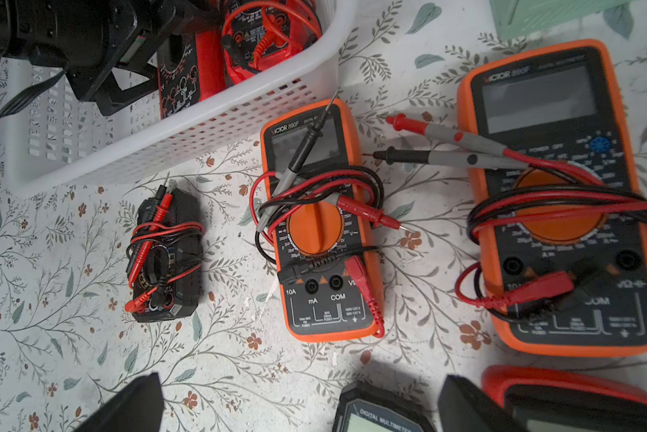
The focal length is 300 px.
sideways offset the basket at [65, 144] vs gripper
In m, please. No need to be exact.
Should be 0.28 m left.
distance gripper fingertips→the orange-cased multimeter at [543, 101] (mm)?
Approximately 219 mm.
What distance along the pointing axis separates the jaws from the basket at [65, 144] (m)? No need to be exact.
0.28 m from the fingertips.
